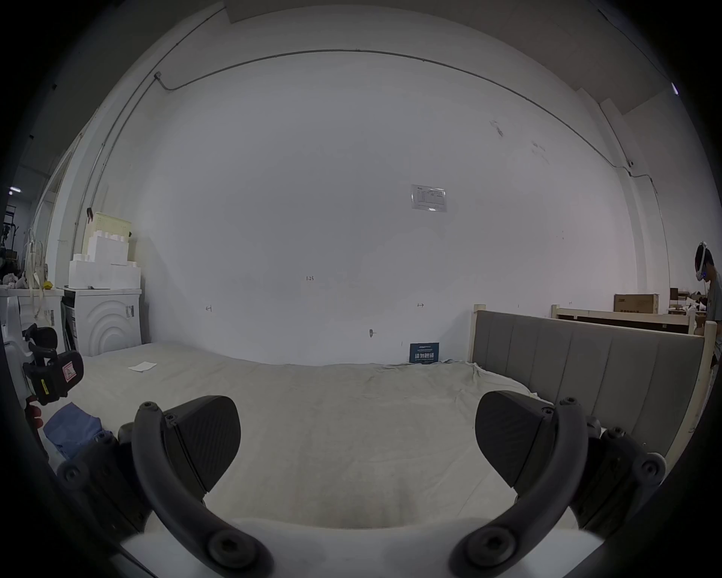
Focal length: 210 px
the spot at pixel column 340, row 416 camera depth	57.8 cm.
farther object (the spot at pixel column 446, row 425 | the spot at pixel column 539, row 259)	The spot at pixel column 539, row 259.
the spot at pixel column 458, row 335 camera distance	115.6 cm.
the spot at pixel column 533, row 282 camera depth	119.8 cm.
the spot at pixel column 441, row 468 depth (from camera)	34.3 cm.
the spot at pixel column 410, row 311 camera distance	114.4 cm.
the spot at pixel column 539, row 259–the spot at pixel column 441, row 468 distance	154.1 cm.
